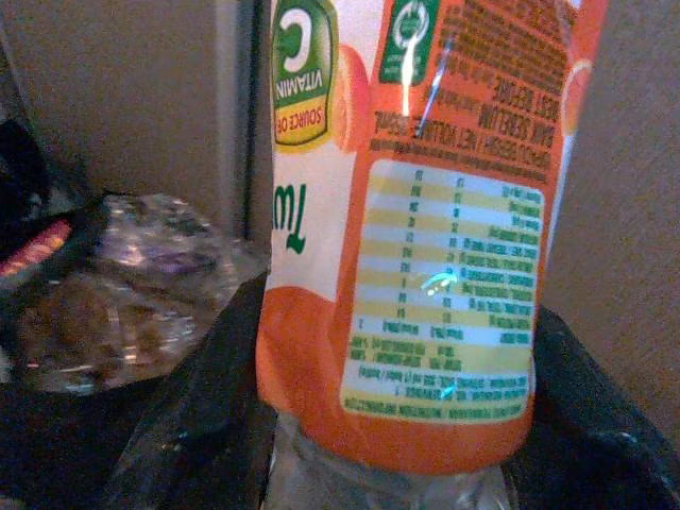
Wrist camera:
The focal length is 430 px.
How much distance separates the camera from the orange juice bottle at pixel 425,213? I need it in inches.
About 2.3 in.

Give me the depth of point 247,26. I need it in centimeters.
About 46.8 cm.

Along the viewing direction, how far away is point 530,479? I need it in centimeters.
About 6.1 cm.

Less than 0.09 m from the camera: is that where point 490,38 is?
Yes.

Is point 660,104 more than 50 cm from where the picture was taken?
No.

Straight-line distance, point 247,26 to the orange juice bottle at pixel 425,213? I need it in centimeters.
About 49.1 cm.

